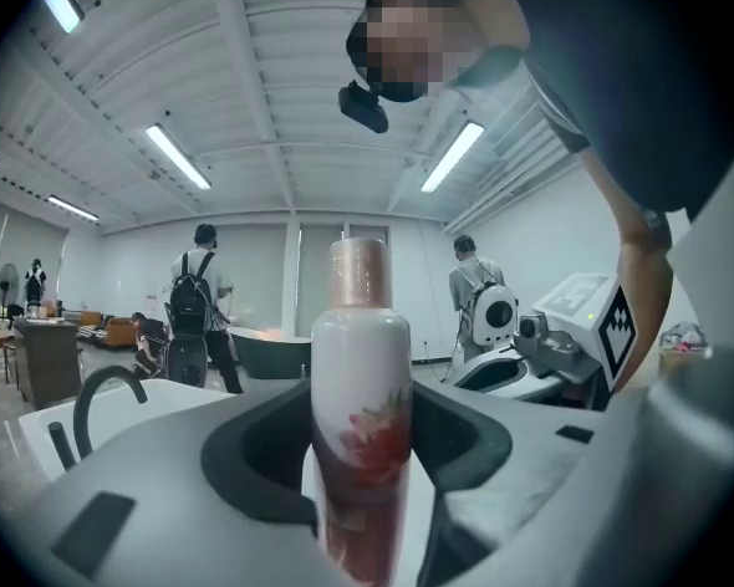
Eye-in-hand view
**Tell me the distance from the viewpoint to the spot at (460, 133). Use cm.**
146 centimeters

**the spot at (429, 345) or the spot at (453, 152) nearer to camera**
the spot at (453, 152)

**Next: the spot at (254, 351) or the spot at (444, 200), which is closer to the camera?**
the spot at (254, 351)

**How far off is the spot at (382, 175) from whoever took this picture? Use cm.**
277 centimeters

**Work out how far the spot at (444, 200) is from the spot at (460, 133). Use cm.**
210 centimeters

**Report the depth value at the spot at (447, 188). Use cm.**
301 centimeters

